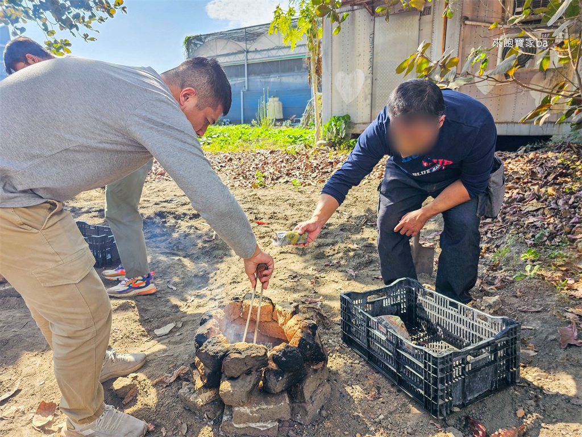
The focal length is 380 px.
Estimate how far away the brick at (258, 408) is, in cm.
216.8
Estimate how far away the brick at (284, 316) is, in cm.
265.2
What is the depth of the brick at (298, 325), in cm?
244.1
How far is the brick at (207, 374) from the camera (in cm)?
222.7
